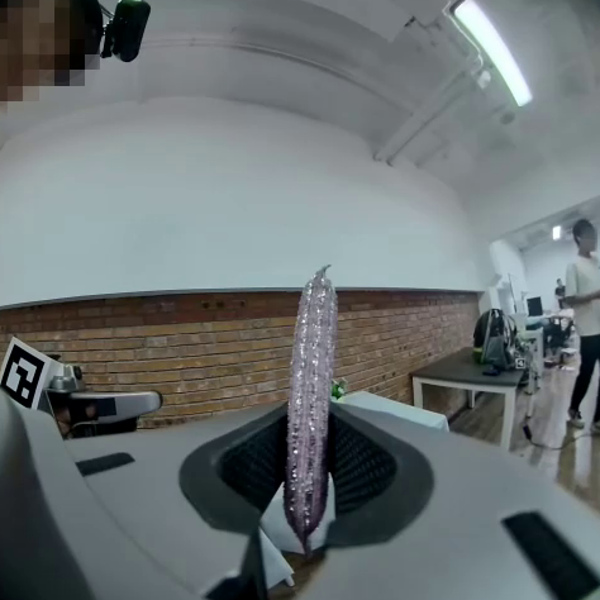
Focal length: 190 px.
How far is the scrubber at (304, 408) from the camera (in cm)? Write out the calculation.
Real size: about 1.9 cm
Edges: (287, 408), (328, 410)
Apparent size = sqrt((328 - 287)^2 + (410 - 408)^2) = 41 px
Distance from the camera = focal length * real size / apparent size = 190 * 1.9 / 41 = 8.8 cm
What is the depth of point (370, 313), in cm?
134.0
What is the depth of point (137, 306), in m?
0.78
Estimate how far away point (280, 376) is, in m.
1.02
